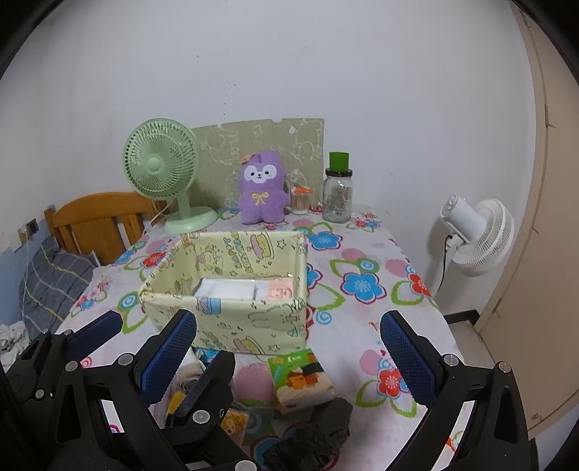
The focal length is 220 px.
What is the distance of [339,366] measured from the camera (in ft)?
0.783

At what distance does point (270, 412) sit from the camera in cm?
19.0

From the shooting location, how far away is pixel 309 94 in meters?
0.543

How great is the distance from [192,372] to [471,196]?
1021 millimetres

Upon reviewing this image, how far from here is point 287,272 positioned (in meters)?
0.358

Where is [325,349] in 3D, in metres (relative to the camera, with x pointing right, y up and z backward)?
(0.049, -0.129, -0.263)

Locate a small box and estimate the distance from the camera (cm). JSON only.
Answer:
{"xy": [300, 380], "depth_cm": 19.0}

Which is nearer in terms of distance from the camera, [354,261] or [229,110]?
[354,261]

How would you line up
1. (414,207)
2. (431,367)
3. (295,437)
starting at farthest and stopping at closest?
(414,207)
(295,437)
(431,367)

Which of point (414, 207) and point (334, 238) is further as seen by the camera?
point (414, 207)

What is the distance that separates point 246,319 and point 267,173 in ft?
1.513

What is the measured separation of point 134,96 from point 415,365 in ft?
3.089

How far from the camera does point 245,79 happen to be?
1.705ft

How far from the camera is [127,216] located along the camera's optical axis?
0.716m

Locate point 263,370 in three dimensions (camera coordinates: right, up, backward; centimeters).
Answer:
(-2.9, -14.6, -24.0)

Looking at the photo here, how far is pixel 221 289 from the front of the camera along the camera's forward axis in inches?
13.87

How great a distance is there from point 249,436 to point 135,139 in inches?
24.10

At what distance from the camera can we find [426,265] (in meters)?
0.819
